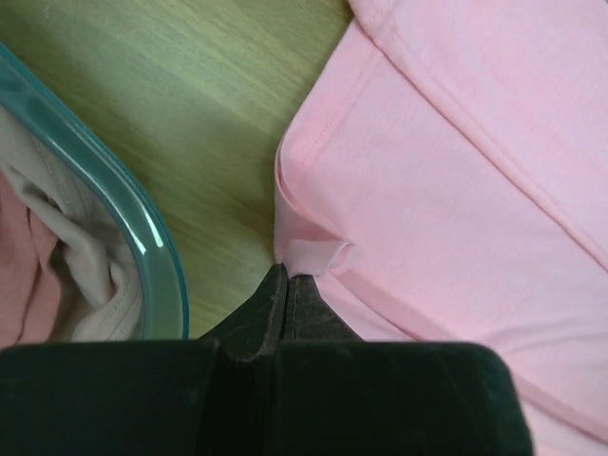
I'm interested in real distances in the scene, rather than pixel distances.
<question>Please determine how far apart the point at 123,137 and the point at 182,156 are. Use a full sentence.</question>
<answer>The distance of the point at 123,137 from the point at 182,156 is about 0.027 m.</answer>
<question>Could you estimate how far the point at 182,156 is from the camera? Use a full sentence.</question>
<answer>The scene depth at the point at 182,156 is 0.180 m.</answer>
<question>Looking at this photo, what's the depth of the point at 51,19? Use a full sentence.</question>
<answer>From where the picture was taken, the point at 51,19 is about 0.154 m away.</answer>
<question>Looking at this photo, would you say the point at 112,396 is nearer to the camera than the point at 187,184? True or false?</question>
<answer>True.</answer>
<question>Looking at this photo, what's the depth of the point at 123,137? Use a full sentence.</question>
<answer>From the lens, the point at 123,137 is about 0.172 m away.</answer>
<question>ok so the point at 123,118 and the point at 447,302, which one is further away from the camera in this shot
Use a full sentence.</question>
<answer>Between the point at 123,118 and the point at 447,302, the object deeper in the scene is the point at 447,302.</answer>
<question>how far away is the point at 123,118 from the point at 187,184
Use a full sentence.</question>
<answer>The distance of the point at 187,184 from the point at 123,118 is about 0.041 m.</answer>
